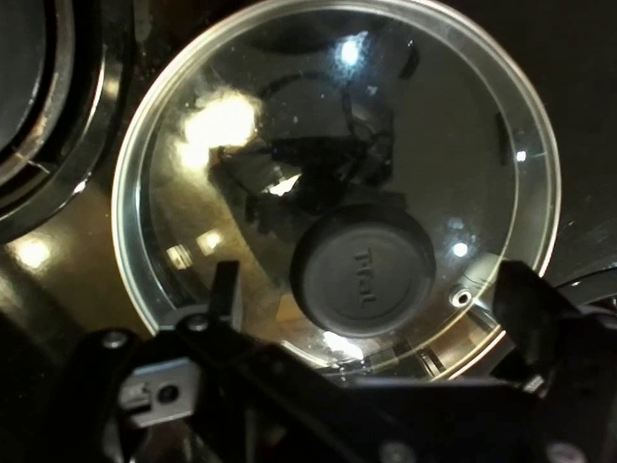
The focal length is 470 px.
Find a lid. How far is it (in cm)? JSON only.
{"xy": [339, 161], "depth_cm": 24.3}
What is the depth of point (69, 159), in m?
0.227
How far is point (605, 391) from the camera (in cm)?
8.5
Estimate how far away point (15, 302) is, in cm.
25.8
